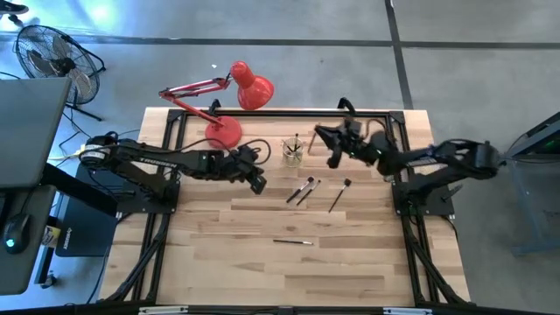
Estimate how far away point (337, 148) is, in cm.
80.6
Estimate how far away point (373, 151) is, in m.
0.799
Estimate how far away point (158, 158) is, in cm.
70.2
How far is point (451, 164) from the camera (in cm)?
71.1
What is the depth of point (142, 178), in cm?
84.2
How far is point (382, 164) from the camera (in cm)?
82.0
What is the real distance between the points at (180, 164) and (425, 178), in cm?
73.7
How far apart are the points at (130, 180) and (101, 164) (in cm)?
16.9
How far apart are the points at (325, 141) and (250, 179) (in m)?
0.264
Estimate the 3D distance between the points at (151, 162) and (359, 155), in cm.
58.4
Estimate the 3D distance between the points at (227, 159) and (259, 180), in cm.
13.5
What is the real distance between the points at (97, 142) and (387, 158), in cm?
78.2
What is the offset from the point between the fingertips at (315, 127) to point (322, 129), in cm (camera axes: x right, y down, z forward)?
2.1, 0.6, -0.4
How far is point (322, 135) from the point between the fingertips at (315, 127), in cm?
3.3
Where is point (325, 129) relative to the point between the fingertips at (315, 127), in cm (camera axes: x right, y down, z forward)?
3.2, 0.9, -0.4
